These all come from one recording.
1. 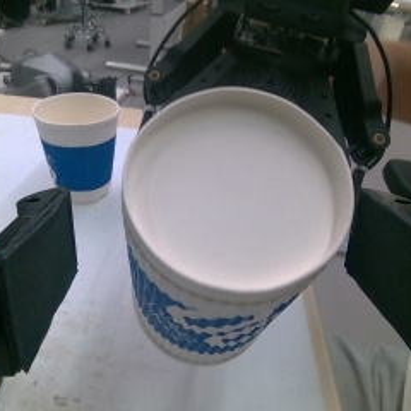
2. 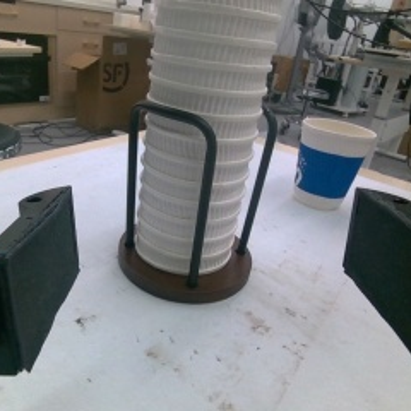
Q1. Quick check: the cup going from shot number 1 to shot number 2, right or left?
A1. right

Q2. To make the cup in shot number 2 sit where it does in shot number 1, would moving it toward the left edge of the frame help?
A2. yes

